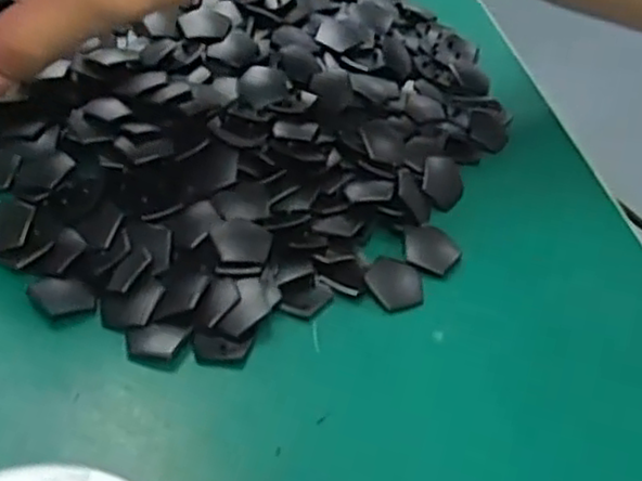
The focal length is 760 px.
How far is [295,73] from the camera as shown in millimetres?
280

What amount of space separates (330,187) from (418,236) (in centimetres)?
3.3

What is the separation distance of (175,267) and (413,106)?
11.8cm

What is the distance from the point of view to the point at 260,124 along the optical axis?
0.255 metres

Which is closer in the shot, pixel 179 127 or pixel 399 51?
pixel 179 127

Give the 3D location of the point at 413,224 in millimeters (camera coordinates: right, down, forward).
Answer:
(30, -5, 251)

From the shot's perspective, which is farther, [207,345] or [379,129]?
[379,129]

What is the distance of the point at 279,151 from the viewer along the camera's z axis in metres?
0.250

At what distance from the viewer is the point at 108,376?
0.667ft

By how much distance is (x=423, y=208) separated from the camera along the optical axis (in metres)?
0.260

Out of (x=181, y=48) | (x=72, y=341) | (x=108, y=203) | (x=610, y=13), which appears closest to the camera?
(x=72, y=341)

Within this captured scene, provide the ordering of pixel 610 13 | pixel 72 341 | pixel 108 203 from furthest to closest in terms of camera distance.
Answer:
pixel 610 13 → pixel 108 203 → pixel 72 341

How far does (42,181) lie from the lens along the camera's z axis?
24.3 cm

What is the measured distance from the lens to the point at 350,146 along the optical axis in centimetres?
26.4

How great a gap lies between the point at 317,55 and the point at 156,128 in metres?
0.078

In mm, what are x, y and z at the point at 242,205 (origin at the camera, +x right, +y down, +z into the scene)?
(-25, -11, 244)

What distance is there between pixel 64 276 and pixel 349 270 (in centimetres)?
8.5

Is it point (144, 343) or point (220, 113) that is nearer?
point (144, 343)

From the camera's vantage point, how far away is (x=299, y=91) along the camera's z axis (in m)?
0.274

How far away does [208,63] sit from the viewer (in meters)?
0.270

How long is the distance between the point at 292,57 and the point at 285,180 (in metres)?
0.059

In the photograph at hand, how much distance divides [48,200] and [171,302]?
0.057 meters

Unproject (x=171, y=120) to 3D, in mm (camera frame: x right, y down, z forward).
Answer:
(-49, -39, 247)
